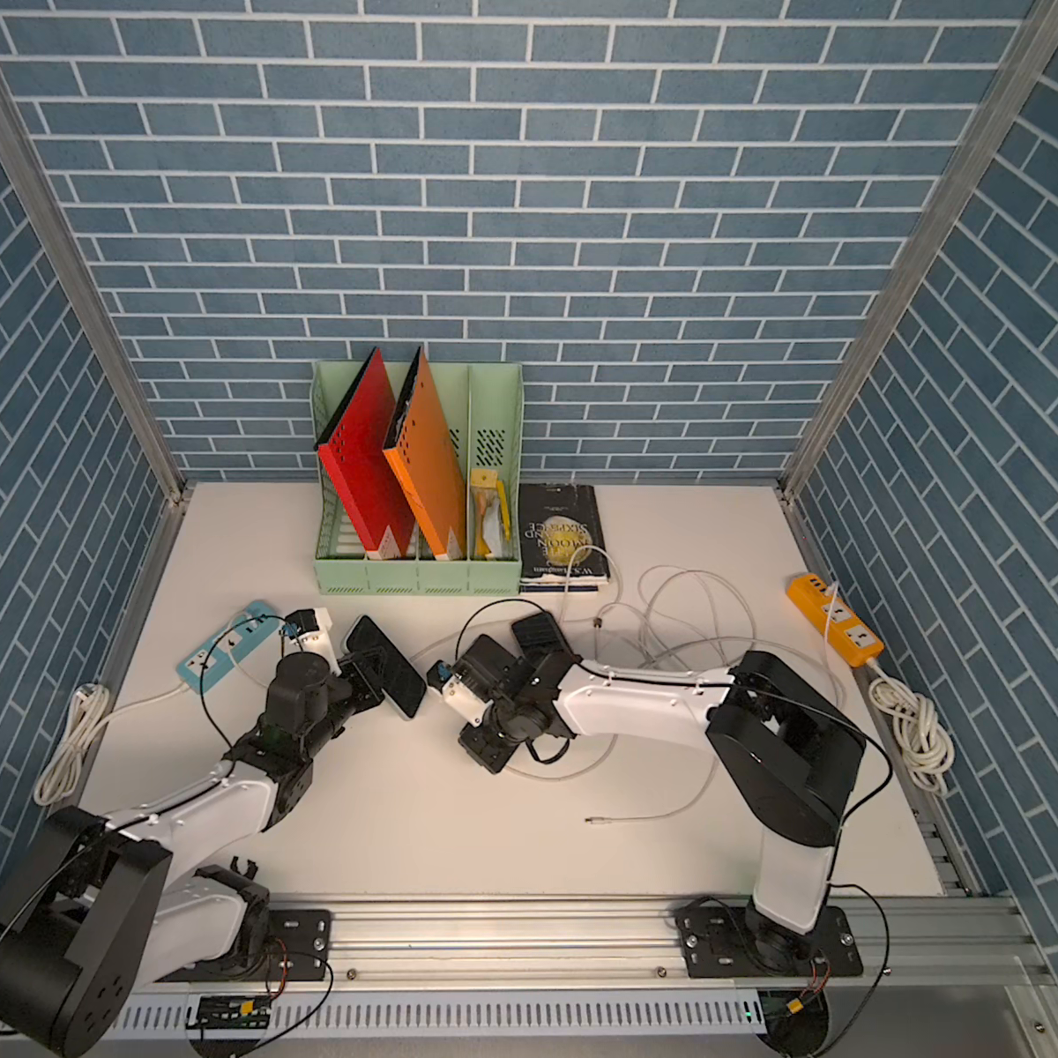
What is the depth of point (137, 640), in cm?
102.0
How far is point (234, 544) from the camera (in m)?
1.149
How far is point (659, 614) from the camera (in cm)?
105.2
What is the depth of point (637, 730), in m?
0.588
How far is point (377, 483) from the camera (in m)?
0.880
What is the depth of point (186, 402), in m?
1.134
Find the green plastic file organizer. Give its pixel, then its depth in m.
(480, 406), 1.090 m
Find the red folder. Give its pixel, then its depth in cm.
(351, 445), 88.5 cm
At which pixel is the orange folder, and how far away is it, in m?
(419, 450), 0.961 m
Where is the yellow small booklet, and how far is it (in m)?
(492, 507), 1.141 m
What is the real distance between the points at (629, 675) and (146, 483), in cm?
96.3
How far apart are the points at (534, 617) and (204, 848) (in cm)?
60.9
